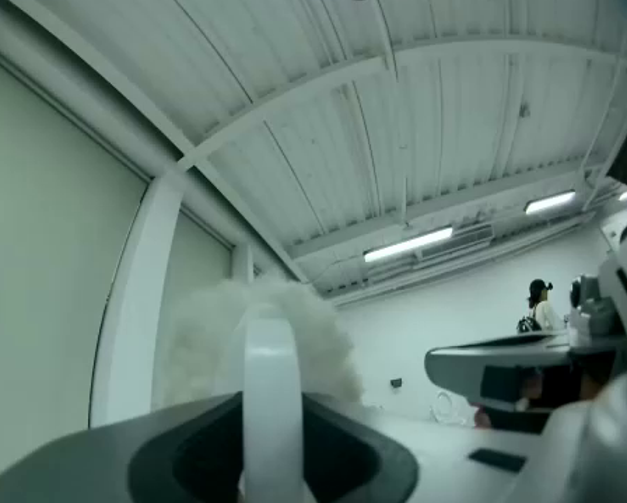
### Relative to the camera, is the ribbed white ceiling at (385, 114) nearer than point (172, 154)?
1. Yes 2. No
2.

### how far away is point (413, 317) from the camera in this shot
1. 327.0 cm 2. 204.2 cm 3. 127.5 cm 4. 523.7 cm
1.

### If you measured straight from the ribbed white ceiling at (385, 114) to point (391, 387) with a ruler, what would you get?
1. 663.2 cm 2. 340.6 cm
2.

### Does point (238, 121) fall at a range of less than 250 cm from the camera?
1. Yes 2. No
1.

